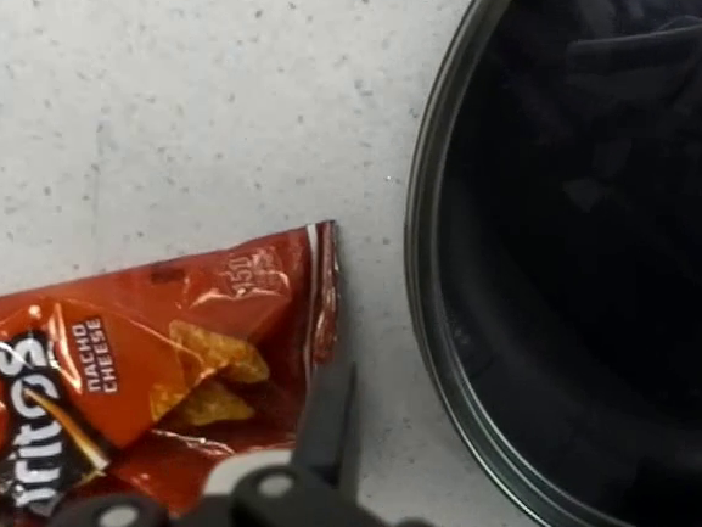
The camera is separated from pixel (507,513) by 37.5 cm.
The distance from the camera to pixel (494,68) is 28.6 cm.
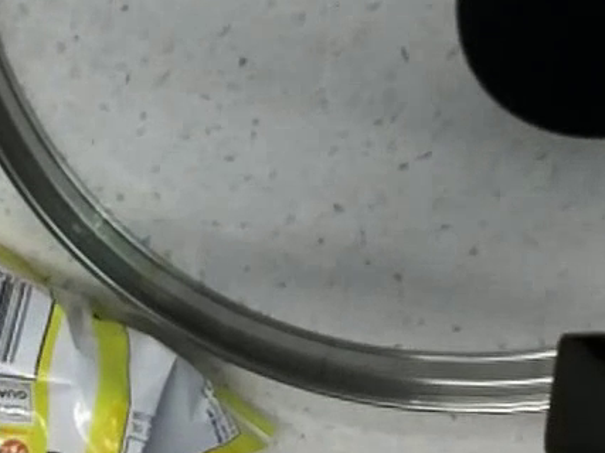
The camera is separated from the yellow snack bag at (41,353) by 26.0 cm.
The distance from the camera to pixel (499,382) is 32.2 cm.
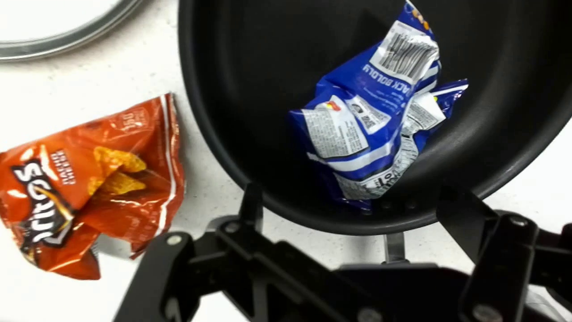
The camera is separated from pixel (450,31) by 25.3 cm.
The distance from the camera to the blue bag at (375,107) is 23.5 cm.
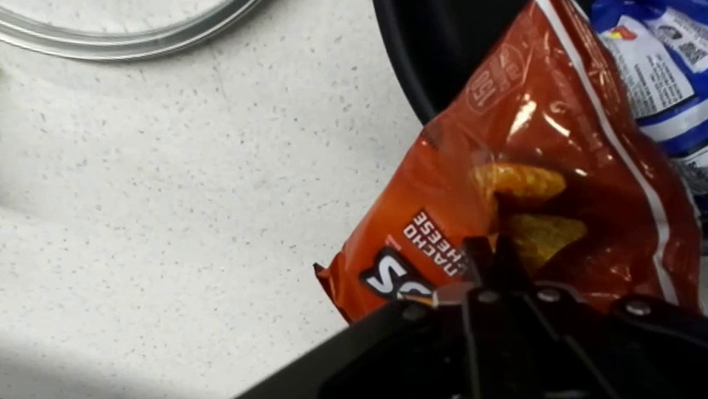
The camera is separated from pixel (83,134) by 32.8 cm.
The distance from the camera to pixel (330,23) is 27.6 cm.
